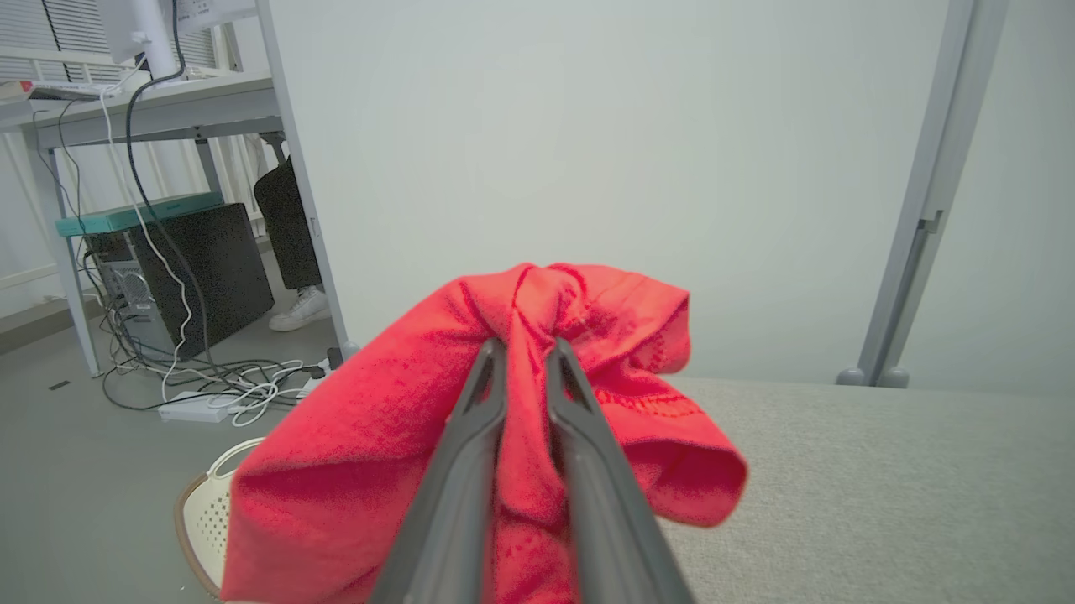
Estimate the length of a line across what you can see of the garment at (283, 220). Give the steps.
Physical size ≈ 44.8 cm
Endpoints: (270, 170), (301, 287)
Apparent size = sqrt((301 - 270)^2 + (287 - 170)^2) = 121 px
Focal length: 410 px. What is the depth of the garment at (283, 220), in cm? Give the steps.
Distance = focal length * physical size / apparent size = 410 * 44.8 / 121 = 151.8 cm
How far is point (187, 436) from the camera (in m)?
1.039
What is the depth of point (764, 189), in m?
0.608
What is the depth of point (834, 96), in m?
0.542
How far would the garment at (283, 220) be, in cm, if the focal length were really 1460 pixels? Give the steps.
Distance = focal length * physical size / apparent size = 1460 * 44.8 / 121 = 540.6 cm
